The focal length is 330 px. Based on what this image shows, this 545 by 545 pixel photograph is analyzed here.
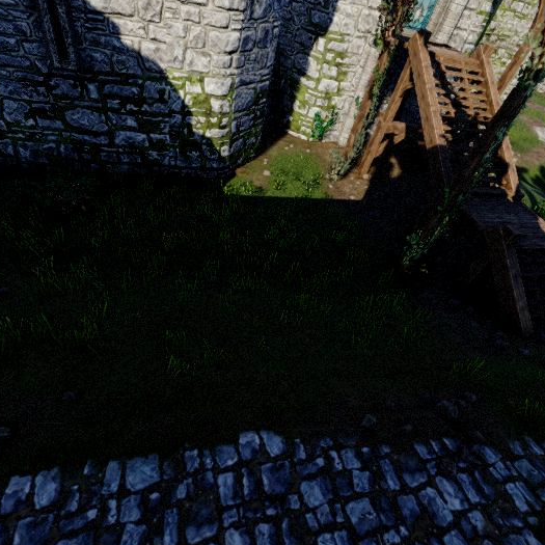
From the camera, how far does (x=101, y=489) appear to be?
12.6 ft

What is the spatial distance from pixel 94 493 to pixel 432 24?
65.2 ft

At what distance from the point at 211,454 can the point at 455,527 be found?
3096 millimetres

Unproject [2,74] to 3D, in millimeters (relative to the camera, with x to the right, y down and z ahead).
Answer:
(-7794, -5696, 9822)

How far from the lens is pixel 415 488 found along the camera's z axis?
4165 millimetres

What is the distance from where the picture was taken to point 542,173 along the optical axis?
20138 millimetres

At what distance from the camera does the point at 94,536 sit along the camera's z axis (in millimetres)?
3545

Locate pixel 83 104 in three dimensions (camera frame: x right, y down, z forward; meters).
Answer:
(-6.03, -5.33, 10.82)

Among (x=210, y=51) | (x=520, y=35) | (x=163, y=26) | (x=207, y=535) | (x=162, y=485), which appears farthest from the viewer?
(x=520, y=35)

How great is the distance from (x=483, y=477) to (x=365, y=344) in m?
3.39

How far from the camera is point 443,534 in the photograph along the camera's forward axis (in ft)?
12.4

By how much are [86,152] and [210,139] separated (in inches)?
171

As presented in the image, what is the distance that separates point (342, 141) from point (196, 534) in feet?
58.7

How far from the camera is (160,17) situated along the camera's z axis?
31.9 feet

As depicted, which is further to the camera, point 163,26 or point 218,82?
point 218,82

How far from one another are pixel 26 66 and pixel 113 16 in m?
2.97

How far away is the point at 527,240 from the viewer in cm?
1012

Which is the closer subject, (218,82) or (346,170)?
(218,82)

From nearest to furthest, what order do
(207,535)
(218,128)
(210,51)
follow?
(207,535) → (210,51) → (218,128)

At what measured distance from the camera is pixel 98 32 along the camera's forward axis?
9.65 m

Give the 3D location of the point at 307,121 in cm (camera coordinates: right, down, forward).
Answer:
(179, -763, 1736)

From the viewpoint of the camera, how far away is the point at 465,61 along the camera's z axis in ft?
44.1

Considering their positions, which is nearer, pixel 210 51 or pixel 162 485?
pixel 162 485
